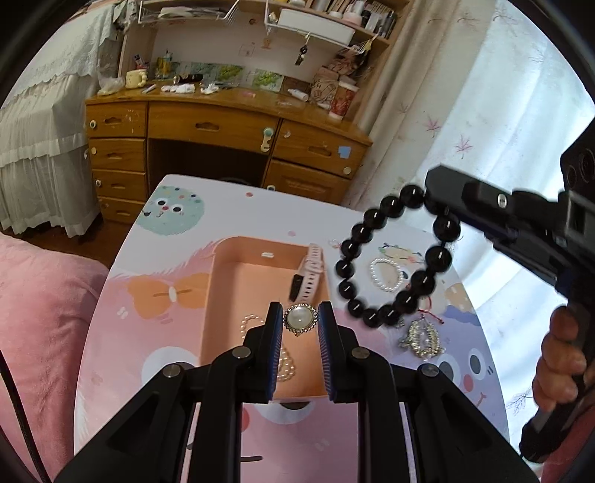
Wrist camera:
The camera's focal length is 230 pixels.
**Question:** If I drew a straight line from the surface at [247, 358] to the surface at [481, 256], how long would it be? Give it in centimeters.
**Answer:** Measured in 3D, the distance from the surface at [247, 358] to the surface at [481, 256] is 54.3cm.

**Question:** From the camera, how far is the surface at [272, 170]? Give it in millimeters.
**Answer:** The surface at [272, 170] appears at a camera distance of 822mm.

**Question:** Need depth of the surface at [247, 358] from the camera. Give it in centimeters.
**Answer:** In this image, the depth of the surface at [247, 358] is roughly 7.1cm.

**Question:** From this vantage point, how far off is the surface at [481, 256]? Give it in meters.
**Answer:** The z-distance from the camera to the surface at [481, 256] is 0.393m.

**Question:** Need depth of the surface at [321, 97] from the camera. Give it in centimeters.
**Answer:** The distance from the camera to the surface at [321, 97] is 93.3cm.

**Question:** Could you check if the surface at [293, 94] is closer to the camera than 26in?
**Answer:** nope

